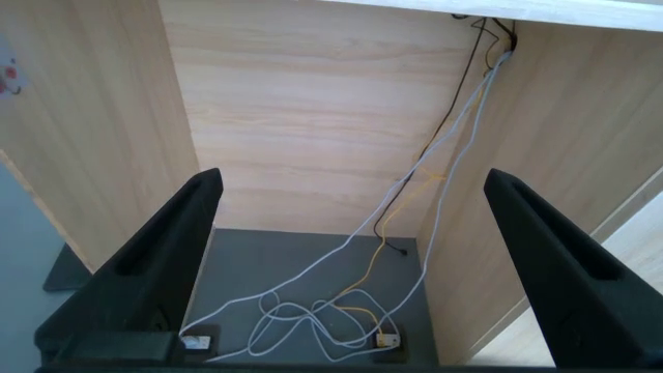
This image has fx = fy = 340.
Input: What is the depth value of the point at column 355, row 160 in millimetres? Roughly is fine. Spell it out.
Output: one thousand eleven millimetres
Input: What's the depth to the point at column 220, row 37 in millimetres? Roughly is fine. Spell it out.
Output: seven hundred sixty-six millimetres
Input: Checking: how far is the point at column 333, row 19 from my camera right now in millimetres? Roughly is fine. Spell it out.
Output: seven hundred forty millimetres
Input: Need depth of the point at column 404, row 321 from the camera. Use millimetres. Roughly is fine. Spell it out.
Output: one thousand eighty-two millimetres
